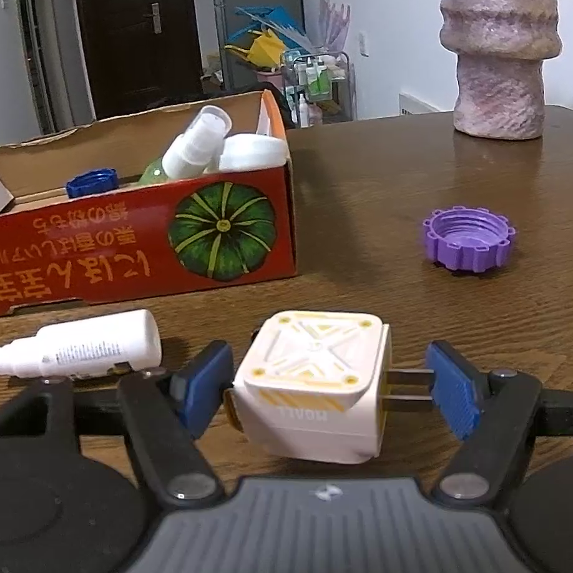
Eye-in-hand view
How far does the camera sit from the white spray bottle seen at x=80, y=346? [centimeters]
about 18.6 centimeters
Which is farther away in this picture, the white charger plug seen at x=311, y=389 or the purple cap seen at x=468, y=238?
the purple cap
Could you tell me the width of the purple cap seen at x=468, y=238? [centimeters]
about 5.2 centimeters
